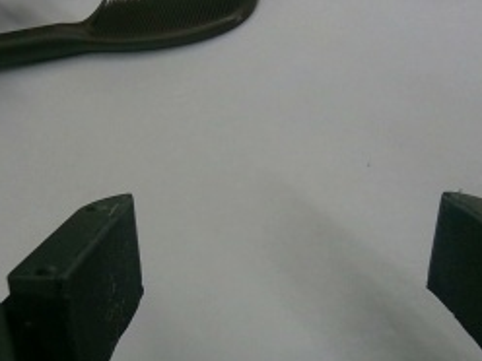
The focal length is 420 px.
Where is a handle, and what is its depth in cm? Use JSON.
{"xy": [2, 49], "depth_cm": 26.5}
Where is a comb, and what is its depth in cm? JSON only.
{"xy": [135, 22], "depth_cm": 24.6}
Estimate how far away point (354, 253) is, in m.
0.151
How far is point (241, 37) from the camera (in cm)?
22.6
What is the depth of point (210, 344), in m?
0.152
